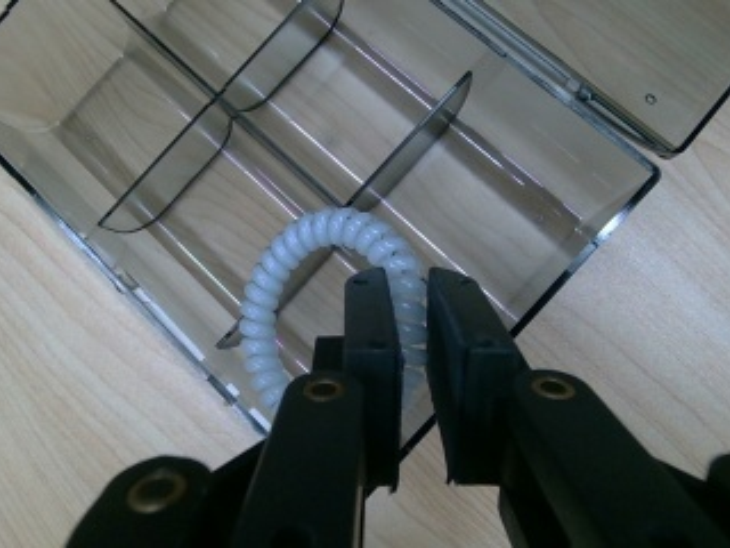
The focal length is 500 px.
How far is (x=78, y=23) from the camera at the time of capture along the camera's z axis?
0.182 m

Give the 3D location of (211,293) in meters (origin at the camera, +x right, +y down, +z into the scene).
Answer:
(-0.057, 0.007, 0.185)

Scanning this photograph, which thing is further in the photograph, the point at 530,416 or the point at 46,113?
the point at 46,113

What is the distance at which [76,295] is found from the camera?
0.628ft

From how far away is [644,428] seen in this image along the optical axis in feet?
0.537

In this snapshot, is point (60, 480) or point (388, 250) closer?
point (388, 250)

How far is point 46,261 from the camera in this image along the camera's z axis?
19.4 cm

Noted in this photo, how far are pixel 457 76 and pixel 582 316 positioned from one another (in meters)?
0.096

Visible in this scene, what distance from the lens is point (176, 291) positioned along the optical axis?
18.6 centimetres

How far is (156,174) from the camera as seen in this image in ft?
0.561

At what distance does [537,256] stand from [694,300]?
0.054 m

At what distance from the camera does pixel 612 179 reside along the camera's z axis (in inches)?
6.78

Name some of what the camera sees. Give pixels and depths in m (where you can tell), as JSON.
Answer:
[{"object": "white spiral coil", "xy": [279, 268], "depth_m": 0.117}, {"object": "clear divided box", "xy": [19, 103]}]

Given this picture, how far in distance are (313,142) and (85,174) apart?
0.092 m

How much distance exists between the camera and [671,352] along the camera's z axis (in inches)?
6.51

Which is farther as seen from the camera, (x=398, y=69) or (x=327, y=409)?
(x=398, y=69)

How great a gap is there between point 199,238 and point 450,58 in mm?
115

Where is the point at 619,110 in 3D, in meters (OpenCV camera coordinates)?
(0.068, -0.044, 0.132)
